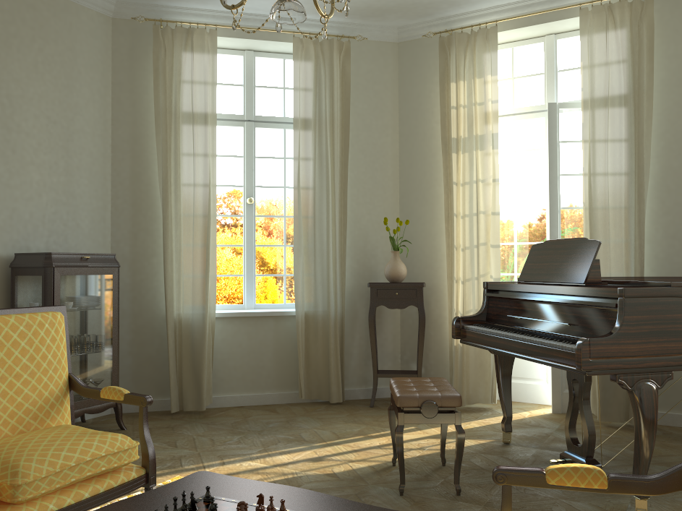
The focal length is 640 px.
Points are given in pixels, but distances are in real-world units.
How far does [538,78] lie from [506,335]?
9.95 feet

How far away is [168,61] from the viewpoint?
561 cm

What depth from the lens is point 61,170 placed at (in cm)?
520

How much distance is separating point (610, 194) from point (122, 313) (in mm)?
4245

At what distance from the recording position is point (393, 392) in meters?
3.79

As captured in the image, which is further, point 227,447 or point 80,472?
point 227,447

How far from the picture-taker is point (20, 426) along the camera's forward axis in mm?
2795

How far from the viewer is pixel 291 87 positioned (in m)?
6.38

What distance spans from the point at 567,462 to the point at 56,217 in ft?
13.8

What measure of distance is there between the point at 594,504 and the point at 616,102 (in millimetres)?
3223

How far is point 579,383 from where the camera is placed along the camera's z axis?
3.97 meters

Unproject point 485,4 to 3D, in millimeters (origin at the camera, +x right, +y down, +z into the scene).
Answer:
(1289, -2237, 5705)

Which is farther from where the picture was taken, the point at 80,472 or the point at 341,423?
the point at 341,423

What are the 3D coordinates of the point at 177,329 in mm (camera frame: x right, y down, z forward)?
(-1433, 647, 5620)

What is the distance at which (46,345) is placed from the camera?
2954mm

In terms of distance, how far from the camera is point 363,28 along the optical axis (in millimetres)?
6184

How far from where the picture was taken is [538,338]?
372cm

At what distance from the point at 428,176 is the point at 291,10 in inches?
158

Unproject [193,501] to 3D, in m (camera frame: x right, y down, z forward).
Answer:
(-0.45, 0.75, 1.96)

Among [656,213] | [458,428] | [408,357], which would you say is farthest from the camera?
[408,357]

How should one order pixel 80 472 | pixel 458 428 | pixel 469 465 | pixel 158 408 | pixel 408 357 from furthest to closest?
pixel 408 357
pixel 158 408
pixel 469 465
pixel 458 428
pixel 80 472

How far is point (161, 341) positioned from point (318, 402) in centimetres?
154

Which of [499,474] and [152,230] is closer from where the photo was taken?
[499,474]
